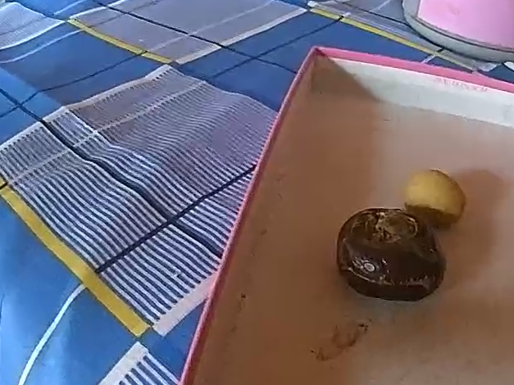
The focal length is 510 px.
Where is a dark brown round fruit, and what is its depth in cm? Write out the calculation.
Position in the image: (388, 254)
Edge pixels: (336, 254), (442, 254)
Apparent size = 442 - 336 = 106 px
Physical size ≈ 4.2 cm
Distance from the camera = focal length · physical size / apparent size = 510 · 4.2 / 106 = 20.2 cm
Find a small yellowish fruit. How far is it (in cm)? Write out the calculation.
Position in the image: (434, 195)
Edge pixels: (407, 182), (462, 212)
Apparent size = √((462 - 407)² + (212 - 182)²) = 63 px
Physical size ≈ 2.9 cm
Distance from the camera = focal length · physical size / apparent size = 510 · 2.9 / 63 = 23.5 cm
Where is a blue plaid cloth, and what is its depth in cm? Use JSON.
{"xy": [65, 147], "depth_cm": 25.8}
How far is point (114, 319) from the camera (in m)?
0.185
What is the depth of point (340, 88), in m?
0.306
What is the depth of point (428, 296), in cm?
20.5
